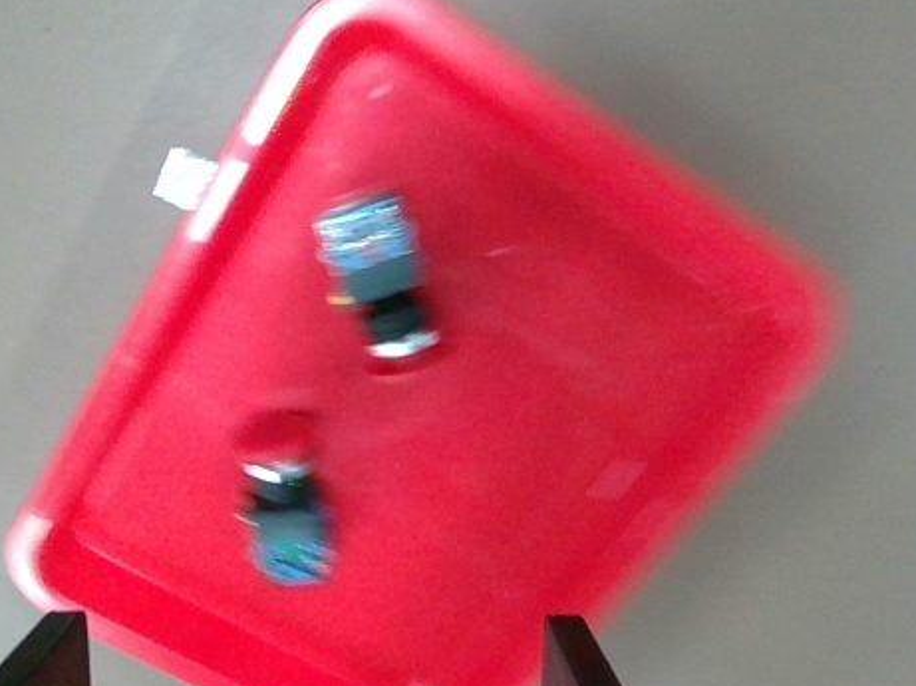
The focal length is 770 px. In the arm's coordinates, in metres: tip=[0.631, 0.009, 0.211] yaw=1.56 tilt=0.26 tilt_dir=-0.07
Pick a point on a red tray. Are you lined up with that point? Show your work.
Red tray: pixel (628, 329)
Spot straight below the gripper: (350, 321)
Offset right in the picture ≈ 0.129 m
Offset up in the picture ≈ -0.007 m
Picture right, in the arm's axes = (cos(yaw), sin(yaw)) = (cos(1.56), sin(1.56)) = (0.011, 1.000)
Picture up, in the arm's axes = (-sin(yaw), cos(yaw)) = (-1.000, 0.011)
Move = offset right × picture right + offset up × picture up = 0.129 × (0.011, 1.000) + (-0.007) × (-1.000, 0.011) = (0.008, 0.129) m
Goal = tip + move = (0.631, 0.009) + (0.008, 0.129) = (0.639, 0.138) m
Distance to move = √(0.008² + 0.129²) = 0.129 m
Lined up (within 0.02 m)? 0.129 ≥ 0.02, so no
